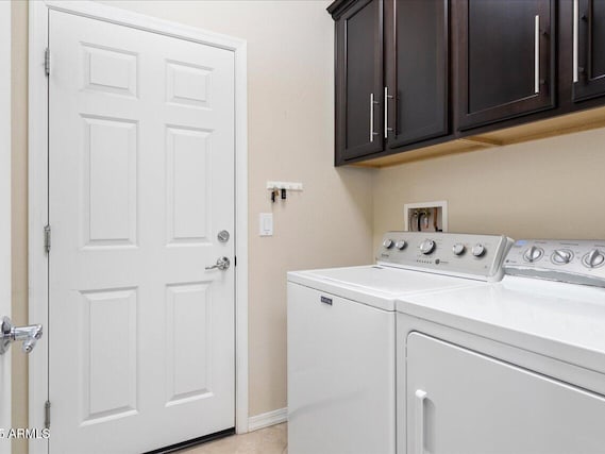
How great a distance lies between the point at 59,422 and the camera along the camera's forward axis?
5.27ft

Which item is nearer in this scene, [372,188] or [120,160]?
[120,160]

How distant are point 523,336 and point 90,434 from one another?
1.82m

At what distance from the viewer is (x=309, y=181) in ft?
7.12

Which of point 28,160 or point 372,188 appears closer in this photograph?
point 28,160

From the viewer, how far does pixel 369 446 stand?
1165 mm

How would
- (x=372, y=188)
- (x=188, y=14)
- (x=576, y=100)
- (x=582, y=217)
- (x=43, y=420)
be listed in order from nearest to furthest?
1. (x=576, y=100)
2. (x=582, y=217)
3. (x=43, y=420)
4. (x=188, y=14)
5. (x=372, y=188)

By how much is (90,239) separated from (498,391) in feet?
5.42

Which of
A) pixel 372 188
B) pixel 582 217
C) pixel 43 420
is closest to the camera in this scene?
pixel 582 217

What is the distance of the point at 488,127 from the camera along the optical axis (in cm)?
133

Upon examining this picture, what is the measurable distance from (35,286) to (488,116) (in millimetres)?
1910

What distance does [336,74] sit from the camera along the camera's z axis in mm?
2226

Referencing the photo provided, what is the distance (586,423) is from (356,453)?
776mm

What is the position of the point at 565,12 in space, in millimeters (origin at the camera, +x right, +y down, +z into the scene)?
(797, -651, 1083)

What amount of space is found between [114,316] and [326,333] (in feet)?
3.31

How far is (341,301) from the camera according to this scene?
1303 millimetres

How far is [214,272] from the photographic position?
192cm

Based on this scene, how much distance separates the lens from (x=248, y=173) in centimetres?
199

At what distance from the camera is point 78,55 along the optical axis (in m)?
1.64

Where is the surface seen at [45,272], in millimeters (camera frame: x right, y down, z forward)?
(-1077, 192, 1575)

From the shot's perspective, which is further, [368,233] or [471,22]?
[368,233]

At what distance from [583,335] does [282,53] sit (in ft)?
6.40

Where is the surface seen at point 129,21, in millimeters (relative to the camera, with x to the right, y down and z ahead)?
(-797, -947, 1719)
